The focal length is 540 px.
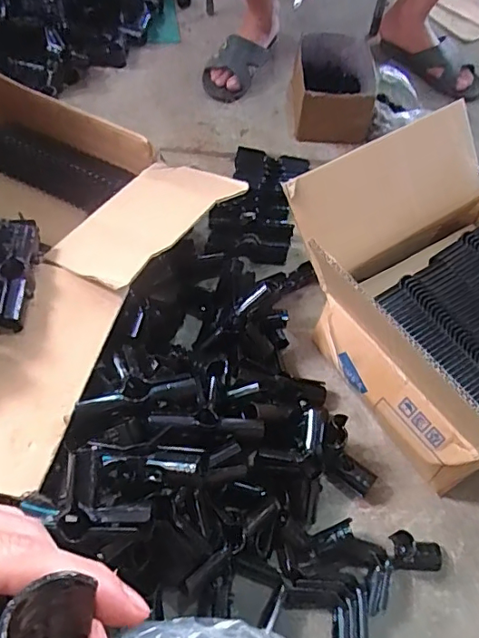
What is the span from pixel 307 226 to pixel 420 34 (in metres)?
0.688

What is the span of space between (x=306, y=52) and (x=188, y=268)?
1.818ft

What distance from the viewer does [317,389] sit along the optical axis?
0.711 m

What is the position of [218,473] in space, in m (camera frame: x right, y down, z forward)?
(-0.023, 0.168, 0.577)

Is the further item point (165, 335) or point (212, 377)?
point (165, 335)

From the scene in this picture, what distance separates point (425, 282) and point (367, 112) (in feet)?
1.345

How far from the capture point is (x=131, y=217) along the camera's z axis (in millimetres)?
669

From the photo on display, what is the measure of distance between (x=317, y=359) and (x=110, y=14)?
844 mm

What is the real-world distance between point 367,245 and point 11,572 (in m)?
0.612

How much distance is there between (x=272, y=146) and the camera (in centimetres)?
99.6

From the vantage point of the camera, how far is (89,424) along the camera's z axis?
1.866 ft

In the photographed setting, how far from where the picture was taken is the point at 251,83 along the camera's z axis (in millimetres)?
1072

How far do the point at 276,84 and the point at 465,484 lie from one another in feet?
2.676

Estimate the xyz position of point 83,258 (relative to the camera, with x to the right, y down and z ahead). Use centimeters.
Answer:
(-18.4, -7.1, 64.2)

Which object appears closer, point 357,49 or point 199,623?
point 199,623

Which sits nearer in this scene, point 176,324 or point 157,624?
point 157,624

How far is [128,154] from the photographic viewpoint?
2.782 ft

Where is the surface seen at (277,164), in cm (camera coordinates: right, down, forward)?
(6.6, -26.8, 93.5)

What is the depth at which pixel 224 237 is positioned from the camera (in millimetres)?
857

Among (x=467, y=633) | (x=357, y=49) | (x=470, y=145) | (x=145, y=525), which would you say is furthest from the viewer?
(x=357, y=49)

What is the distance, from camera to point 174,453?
1.682 feet

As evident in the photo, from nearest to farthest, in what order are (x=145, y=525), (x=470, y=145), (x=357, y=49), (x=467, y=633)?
(x=145, y=525)
(x=467, y=633)
(x=470, y=145)
(x=357, y=49)

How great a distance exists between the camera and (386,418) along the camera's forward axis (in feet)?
2.081
